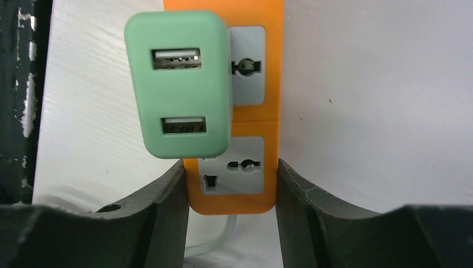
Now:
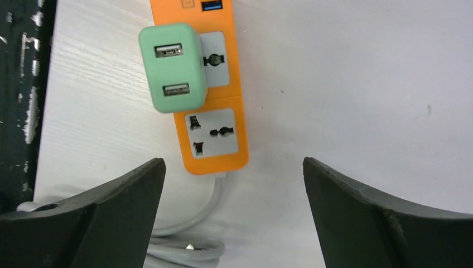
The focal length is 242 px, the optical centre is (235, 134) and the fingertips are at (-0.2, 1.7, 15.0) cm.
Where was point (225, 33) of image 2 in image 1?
[267, 29]
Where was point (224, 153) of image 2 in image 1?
[243, 192]
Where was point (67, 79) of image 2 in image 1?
[66, 66]
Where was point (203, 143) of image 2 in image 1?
[217, 177]
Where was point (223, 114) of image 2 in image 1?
[249, 143]
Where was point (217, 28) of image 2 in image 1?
[258, 20]
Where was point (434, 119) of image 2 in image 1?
out of view
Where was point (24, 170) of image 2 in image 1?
[23, 165]
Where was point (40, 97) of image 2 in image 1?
[38, 86]
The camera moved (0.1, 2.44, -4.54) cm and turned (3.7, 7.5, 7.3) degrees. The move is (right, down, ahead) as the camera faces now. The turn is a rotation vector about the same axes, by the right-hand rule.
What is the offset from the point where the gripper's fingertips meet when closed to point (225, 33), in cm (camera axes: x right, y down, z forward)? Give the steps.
Same point in image 1: (267, 29)
Lens distortion: small
Corrected for the turn = (267, 29) rotated by (-3.7, -7.5, -7.3) degrees = (223, 46)
Disparity in y = 46 - 33 = 13 px
Pixels from centre = 46 - 134 = -88 px
Depth = (focal length × move down - pixels from centre × move ahead) / disparity = (242 × 2.44 - (-88) × (-4.54)) / 13 = (590.48 - 399.52) / 13 = 190.96 / 13 = 14.7 cm
Right of the camera = (x - centre x) × depth / focal length = (225 - 235) × 14.7 / 242 = -0.6 cm
Down from the camera = (y - centre y) × depth / focal length = (33 - 134) × 14.7 / 242 = -6.1 cm
From the fingertips = (right, down, depth) - fingertips = (-0.6, -6.1, 14.7) - (-0.2, 1.7, 15.0) = (-0.4, -7.8, -0.3) cm
Between the fingers? no
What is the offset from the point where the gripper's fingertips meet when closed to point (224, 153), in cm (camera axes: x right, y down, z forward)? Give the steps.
Same point in image 1: (243, 192)
Lens distortion: small
Corrected for the turn = (243, 192) rotated by (-3.7, -7.5, -7.3) degrees = (220, 209)
Disparity in y = 209 - 153 = 56 px
Pixels from centre = 209 - 134 = 75 px
Depth = (focal length × move down - pixels from centre × move ahead) / disparity = (242 × 2.44 - 75 × (-4.54)) / 56 = (590.48 - (-340.5)) / 56 = 930.98 / 56 = 16.6 cm
Right of the camera = (x - centre x) × depth / focal length = (224 - 235) × 16.6 / 242 = -0.8 cm
Down from the camera = (y - centre y) × depth / focal length = (153 - 134) × 16.6 / 242 = 1.3 cm
From the fingertips = (right, down, depth) - fingertips = (-0.8, 1.3, 16.6) - (-0.2, 1.7, 15.0) = (-0.6, -0.4, 1.6) cm
Between the fingers? maybe
